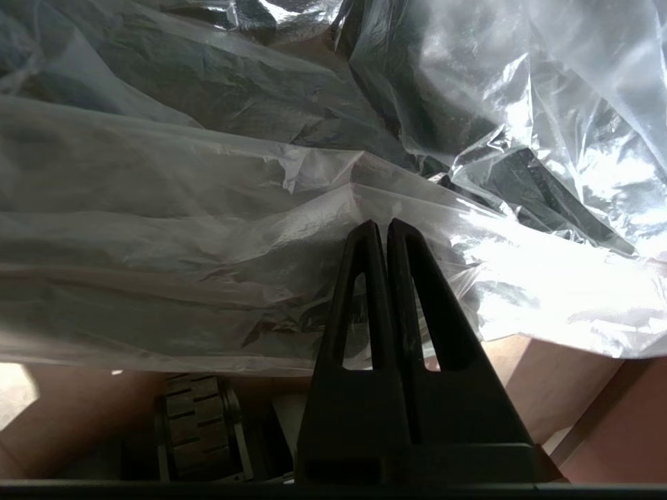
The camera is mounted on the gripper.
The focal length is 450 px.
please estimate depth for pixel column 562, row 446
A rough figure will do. 51 in
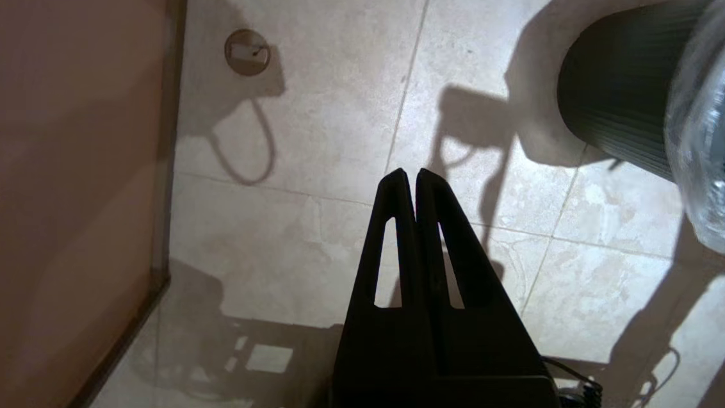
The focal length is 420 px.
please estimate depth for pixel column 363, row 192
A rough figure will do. 25 in
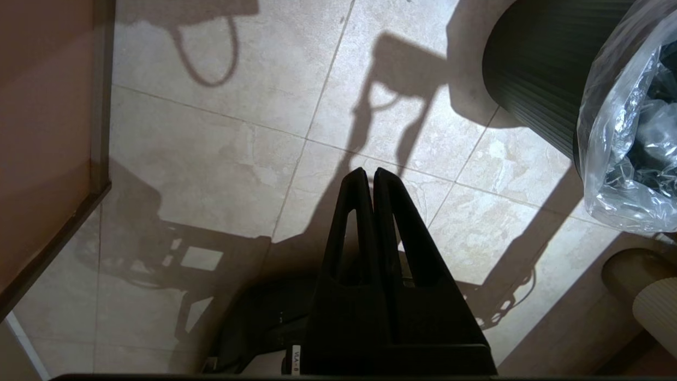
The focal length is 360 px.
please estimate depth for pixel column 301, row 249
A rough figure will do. 29 in
